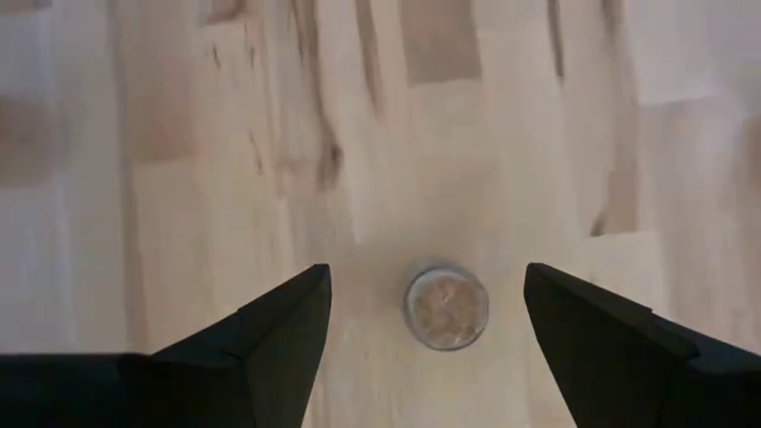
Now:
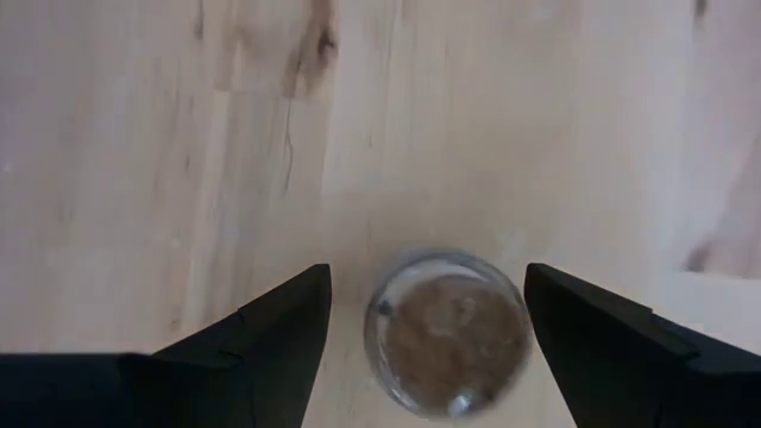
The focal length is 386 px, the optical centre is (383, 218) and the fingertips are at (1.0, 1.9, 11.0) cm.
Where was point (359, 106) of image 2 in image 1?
[366, 186]
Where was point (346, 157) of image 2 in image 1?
[365, 218]
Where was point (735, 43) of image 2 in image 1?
[588, 96]
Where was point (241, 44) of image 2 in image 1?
[285, 170]
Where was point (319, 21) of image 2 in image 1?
[328, 143]
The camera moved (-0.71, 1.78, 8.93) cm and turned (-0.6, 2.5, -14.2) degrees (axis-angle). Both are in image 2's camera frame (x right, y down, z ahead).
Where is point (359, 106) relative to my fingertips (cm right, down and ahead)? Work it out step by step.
Same point in image 1: (366, 186)
Lens distortion: small
With the camera's turn undone = (366, 186) rotated by (0.6, -2.5, 14.2) degrees = (358, 177)
Disparity in y = 177 - 106 = 71 px
Pixels from centre = 177 - 218 = -41 px
Depth = (focal length * move down - pixels from centre * move ahead) / disparity = (386 * 1.78 - (-41) * 8.93) / 71 = (687.08 - (-366.13)) / 71 = 1053.21 / 71 = 14.8 cm
Right of the camera = (x - centre x) * depth / focal length = (359 - 383) * 14.8 / 386 = -0.9 cm
Down from the camera = (y - centre y) * depth / focal length = (106 - 218) * 14.8 / 386 = -4.3 cm
From the fingertips = (right, down, depth) - fingertips = (-0.9, -4.3, 14.8) - (1.0, 1.9, 11.0) = (-1.9, -6.2, 3.8) cm
Between the fingers? no
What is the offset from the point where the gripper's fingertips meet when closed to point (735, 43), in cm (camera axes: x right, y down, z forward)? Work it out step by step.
Same point in image 1: (588, 96)
Lens distortion: small
With the camera's turn undone = (588, 96) rotated by (0.6, -2.5, 14.2) degrees = (591, 145)
Disparity in x = 591 - 735 = -144 px
Pixels from centre = 591 - 383 = 208 px
Depth = (focal length * move right - pixels from centre * move ahead) / disparity = (386 * (-0.71) - 208 * 8.93) / (-144) = (-274.06 - 1857.44) / (-144) = -2131.5 / (-144) = 14.8 cm
Right of the camera = (x - centre x) * depth / focal length = (735 - 383) * 14.8 / 386 = 13.5 cm
Down from the camera = (y - centre y) * depth / focal length = (43 - 218) * 14.8 / 386 = -6.7 cm
From the fingertips = (right, down, depth) - fingertips = (13.5, -6.7, 14.8) - (1.0, 1.9, 11.0) = (12.5, -8.6, 3.8) cm
Between the fingers? no
